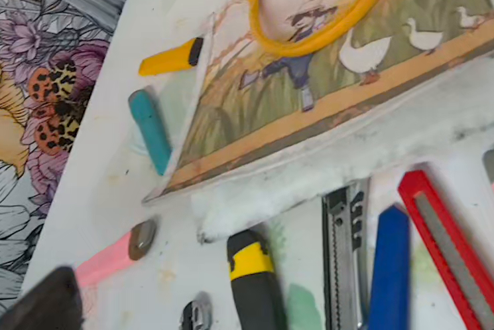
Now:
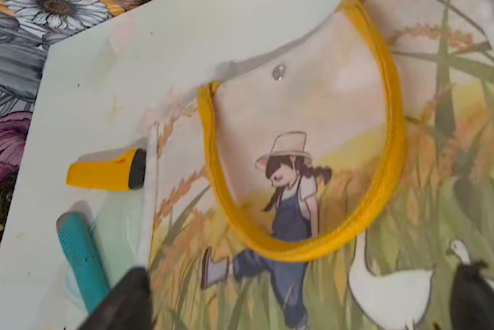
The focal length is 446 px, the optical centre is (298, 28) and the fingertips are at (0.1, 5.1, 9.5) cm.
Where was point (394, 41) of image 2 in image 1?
out of view
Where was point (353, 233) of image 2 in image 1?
[346, 25]
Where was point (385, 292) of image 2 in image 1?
[361, 54]
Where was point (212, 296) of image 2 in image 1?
[246, 91]
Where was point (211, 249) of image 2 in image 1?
[248, 70]
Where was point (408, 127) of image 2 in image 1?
out of view
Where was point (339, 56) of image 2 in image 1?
out of view
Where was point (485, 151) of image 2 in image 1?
out of view
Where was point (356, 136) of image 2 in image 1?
out of view
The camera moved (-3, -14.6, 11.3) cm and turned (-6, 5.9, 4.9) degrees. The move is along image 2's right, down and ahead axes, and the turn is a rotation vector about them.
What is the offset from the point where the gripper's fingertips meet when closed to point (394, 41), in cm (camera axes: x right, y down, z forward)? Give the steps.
Match in image 1: out of view, so can't triangulate
Depth ≈ 31.0 cm
Right of the camera = (x - centre x) × depth / focal length = (394 - 298) × 31.0 / 446 = 6.7 cm
Down from the camera = (y - centre y) × depth / focal length = (41 - 28) × 31.0 / 446 = 0.9 cm
Offset = (right, down, depth) - fingertips = (6.7, 0.9, 31.0) - (0.1, 5.1, 9.5) = (6.6, -4.2, 21.5) cm
Between the fingers? no
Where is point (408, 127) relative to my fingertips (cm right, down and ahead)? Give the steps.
Match in image 1: out of view, so can't triangulate
Depth ≈ 27.1 cm
Right of the camera ≈ 6.7 cm
Down from the camera ≈ 5.6 cm
Offset = (right, down, depth) - fingertips = (6.7, 5.6, 27.1) - (0.1, 5.1, 9.5) = (6.6, 0.5, 17.6) cm
Between the fingers? no
